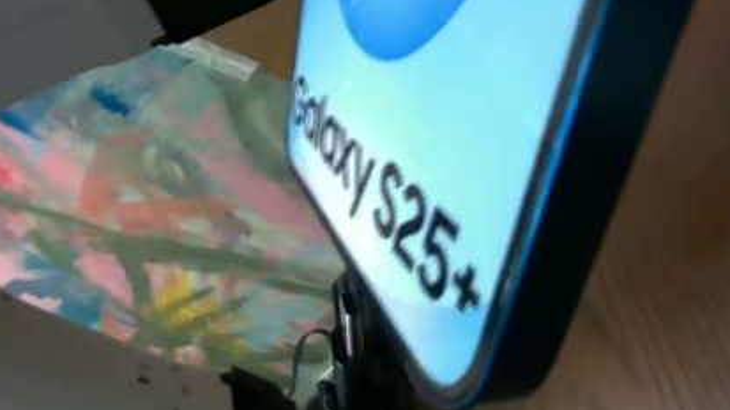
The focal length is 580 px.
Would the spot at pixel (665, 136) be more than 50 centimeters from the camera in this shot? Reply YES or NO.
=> NO.
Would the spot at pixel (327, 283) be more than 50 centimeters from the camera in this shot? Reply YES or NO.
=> YES.
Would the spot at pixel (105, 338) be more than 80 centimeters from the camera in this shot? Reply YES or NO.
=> NO.
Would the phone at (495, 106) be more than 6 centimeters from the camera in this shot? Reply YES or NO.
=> NO.
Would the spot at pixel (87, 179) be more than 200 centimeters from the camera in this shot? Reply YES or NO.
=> NO.
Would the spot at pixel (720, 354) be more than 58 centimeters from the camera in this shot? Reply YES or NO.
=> NO.
